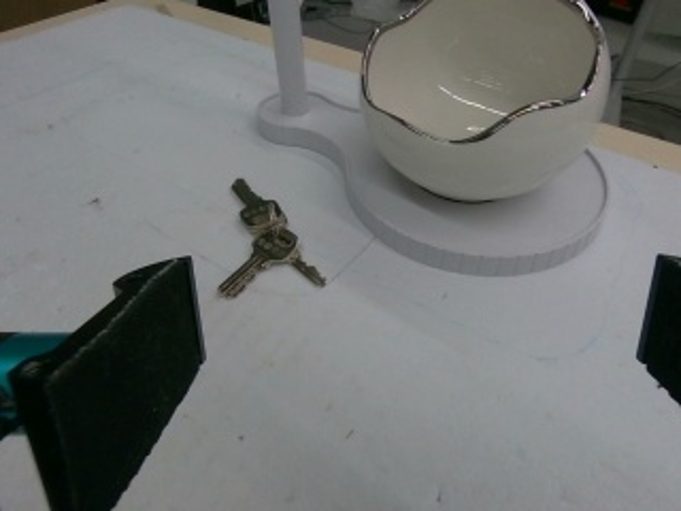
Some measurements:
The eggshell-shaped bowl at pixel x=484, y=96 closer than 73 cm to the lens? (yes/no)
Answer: yes
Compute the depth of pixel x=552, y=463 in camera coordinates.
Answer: 18 cm from the camera.
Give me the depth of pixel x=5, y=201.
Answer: It's about 30 cm away.
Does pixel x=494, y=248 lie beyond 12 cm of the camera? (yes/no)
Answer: yes
